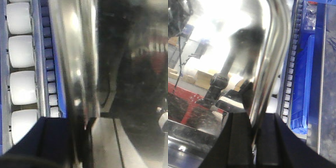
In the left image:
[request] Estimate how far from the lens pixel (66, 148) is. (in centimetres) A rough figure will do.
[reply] 9 centimetres.
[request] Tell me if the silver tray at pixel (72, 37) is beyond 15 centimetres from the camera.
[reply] No.
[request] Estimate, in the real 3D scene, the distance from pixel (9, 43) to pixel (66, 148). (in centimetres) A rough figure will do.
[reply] 19 centimetres.
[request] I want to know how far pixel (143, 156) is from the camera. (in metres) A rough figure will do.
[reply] 0.18 metres.
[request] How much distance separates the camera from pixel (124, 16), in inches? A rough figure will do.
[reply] 6 inches.
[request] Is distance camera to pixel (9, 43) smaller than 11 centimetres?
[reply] No.
